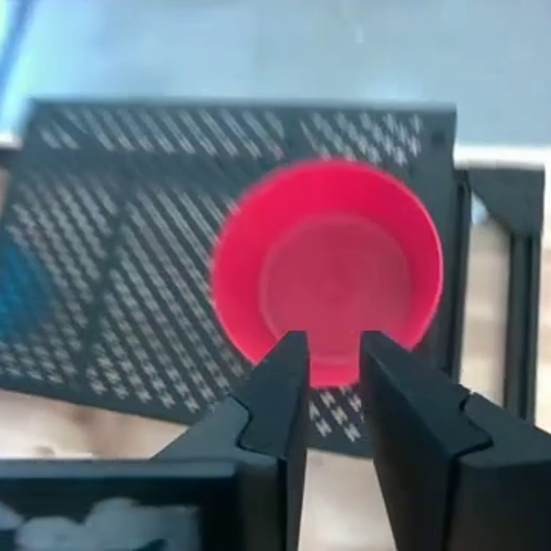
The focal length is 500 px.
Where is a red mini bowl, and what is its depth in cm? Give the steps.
Pixel: (328, 253)
Edge pixels: (224, 228), (434, 314)
Apparent size = sqrt((434 - 224)**2 + (314 - 228)**2) = 227 px
True size ~ 11.6 cm
Distance from the camera = focal length * true size / apparent size = 500 * 11.6 / 227 = 25.6 cm
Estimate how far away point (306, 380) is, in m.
0.087
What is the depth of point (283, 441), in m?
0.062
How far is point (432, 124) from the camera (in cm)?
31.0
